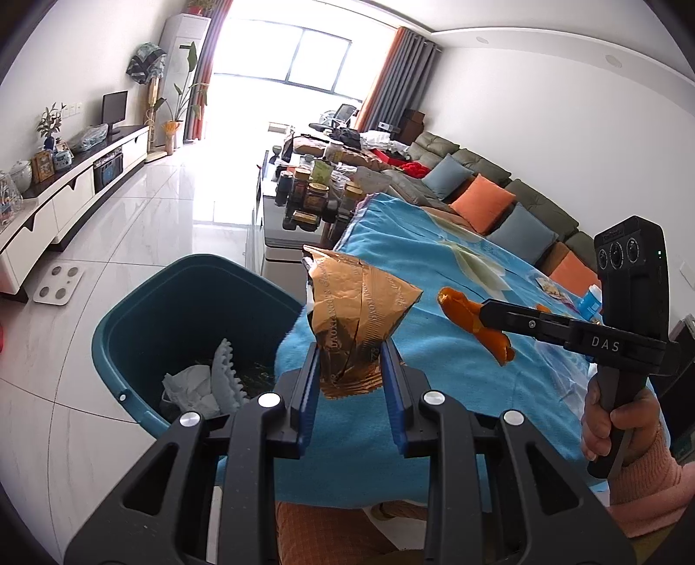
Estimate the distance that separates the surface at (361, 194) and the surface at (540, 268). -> about 1.284 meters
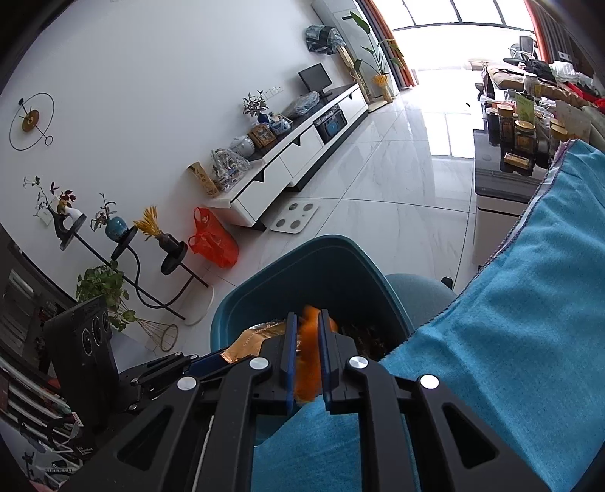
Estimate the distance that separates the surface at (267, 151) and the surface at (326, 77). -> about 1.474 meters
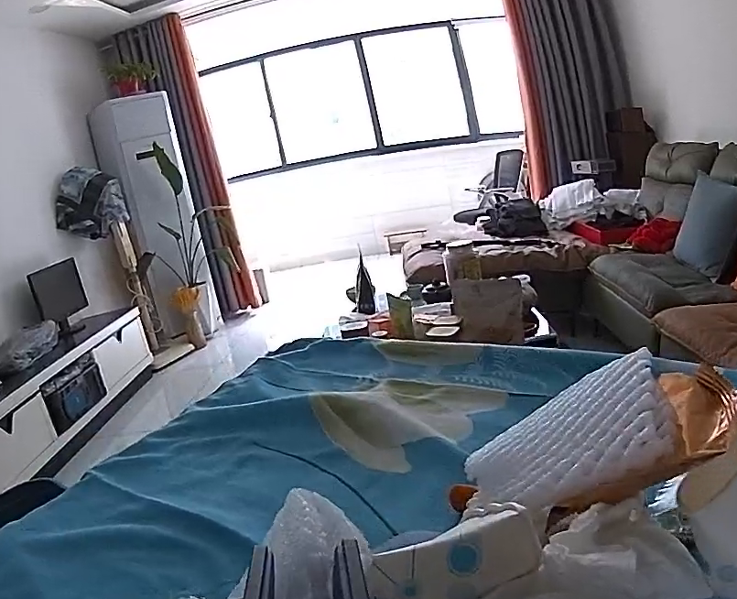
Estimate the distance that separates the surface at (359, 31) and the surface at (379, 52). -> about 0.257 meters
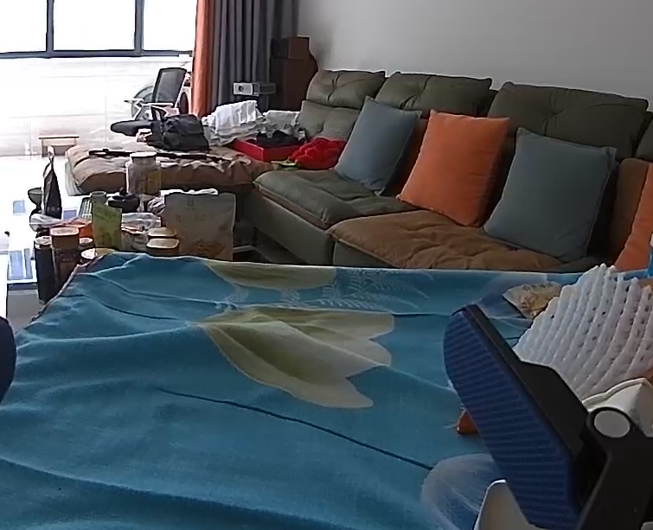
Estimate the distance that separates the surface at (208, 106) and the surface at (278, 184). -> about 1.677 meters
